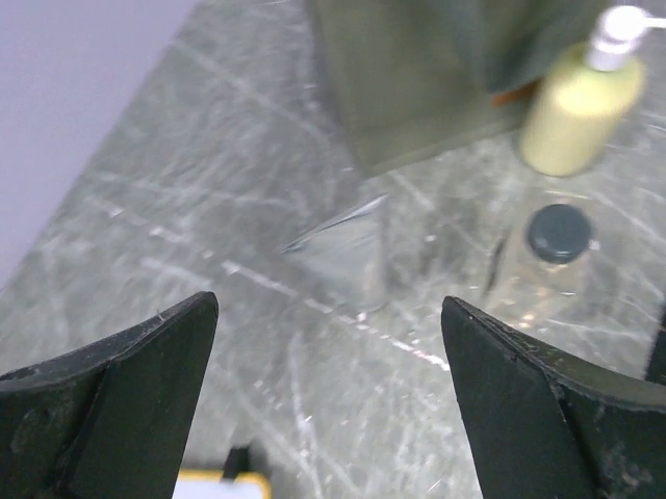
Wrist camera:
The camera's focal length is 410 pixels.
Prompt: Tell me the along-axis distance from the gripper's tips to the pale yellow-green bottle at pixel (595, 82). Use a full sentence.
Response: The fingertips would come level with the pale yellow-green bottle at pixel (595, 82) after a forward move of 23.6 cm.

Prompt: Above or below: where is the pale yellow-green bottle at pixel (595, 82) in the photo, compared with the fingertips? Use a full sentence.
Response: The pale yellow-green bottle at pixel (595, 82) appears above the fingertips in the photo.

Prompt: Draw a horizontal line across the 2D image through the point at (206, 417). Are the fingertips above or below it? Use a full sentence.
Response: The fingertips appear above the point at (206, 417) in the 2D image.

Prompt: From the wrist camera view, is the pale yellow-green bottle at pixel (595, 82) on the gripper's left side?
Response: no

